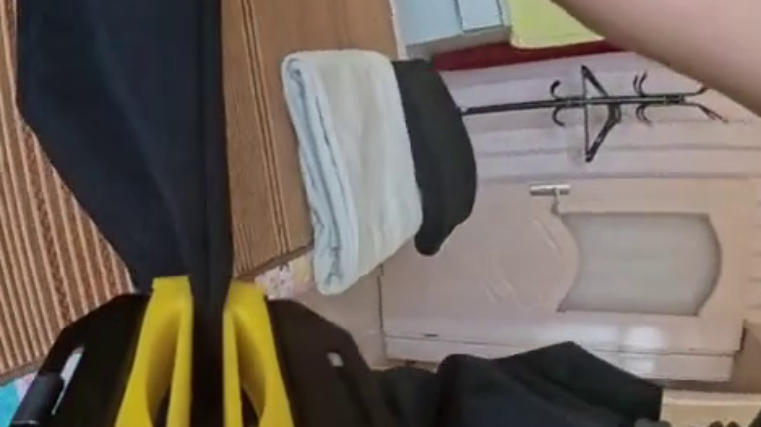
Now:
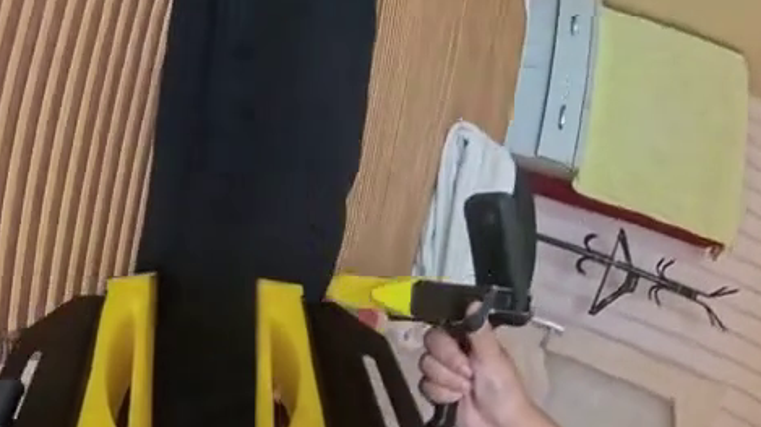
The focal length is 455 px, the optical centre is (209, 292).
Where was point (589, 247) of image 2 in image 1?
[558, 96]
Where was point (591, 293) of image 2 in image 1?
[579, 140]
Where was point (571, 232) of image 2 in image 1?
[534, 89]
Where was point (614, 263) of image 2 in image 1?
[589, 102]
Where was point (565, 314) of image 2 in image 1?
[564, 170]
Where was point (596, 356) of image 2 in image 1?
[611, 200]
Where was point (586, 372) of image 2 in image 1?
[609, 220]
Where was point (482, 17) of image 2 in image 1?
out of view
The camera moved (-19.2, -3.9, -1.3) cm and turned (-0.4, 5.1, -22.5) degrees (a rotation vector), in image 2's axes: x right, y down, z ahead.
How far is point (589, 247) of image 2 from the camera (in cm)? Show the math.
Same point in image 1: (558, 96)
Lens distortion: too large to triangulate
Depth ≈ 183.5 cm
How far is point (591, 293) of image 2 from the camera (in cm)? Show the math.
Same point in image 1: (579, 140)
Lens distortion: too large to triangulate
Depth ≈ 188.0 cm
